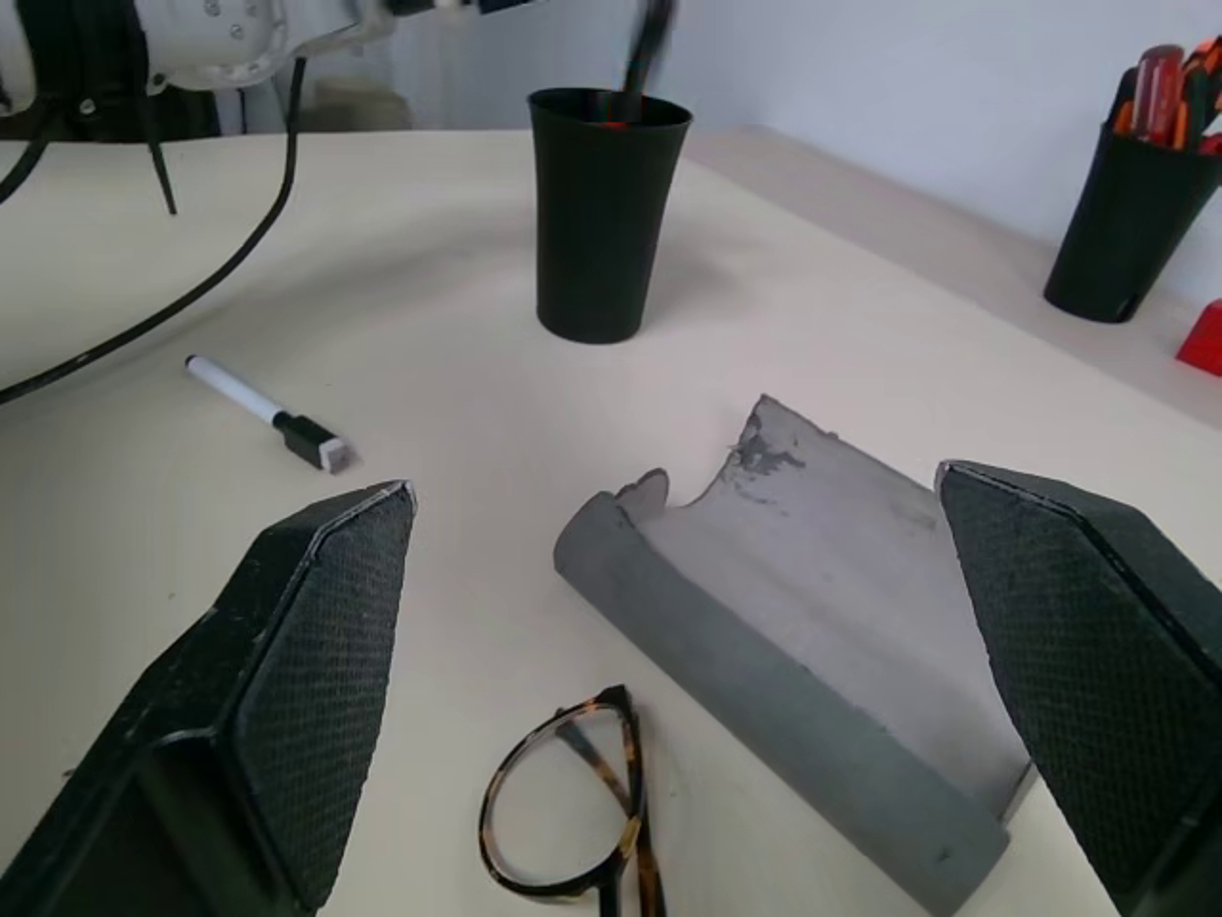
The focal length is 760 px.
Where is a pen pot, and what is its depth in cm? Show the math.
Position in the image: (1127, 266)
Edges: (1101, 322), (1164, 148)
Apparent size = sqrt((1164 - 1101)^2 + (322 - 148)^2) = 185 px
Real size ≈ 11.8 cm
Depth = focal length * real size / apparent size = 760 * 11.8 / 185 = 48.5 cm
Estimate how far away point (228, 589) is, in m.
0.067
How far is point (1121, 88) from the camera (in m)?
0.479
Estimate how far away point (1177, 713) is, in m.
0.060
